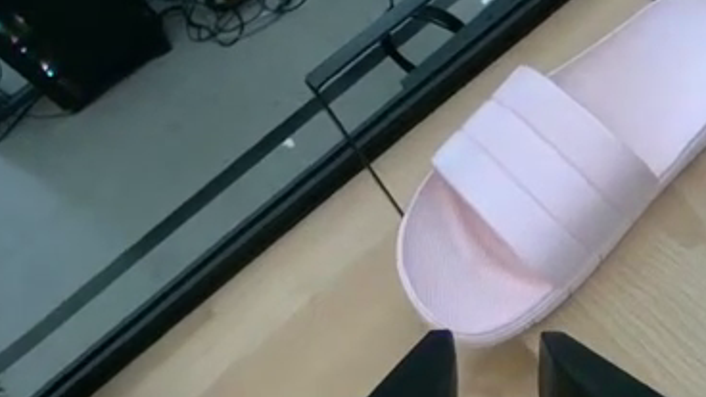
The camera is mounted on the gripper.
nearer the camera? the point at (607, 54) or the point at (114, 273)
Use a full sentence.
Of the point at (114, 273) and the point at (607, 54), the one nearer the lens is the point at (607, 54).
Tell me the distance from the camera to the point at (298, 167). Report lengths in cm. Round it. Use a full sentence.
The point at (298, 167) has a depth from the camera of 182 centimeters.
Distance of the point at (584, 4) from the lens? Report lengths in cm. Round it. Use a full sentence.
In this image, the depth of the point at (584, 4) is roughly 47 centimeters.
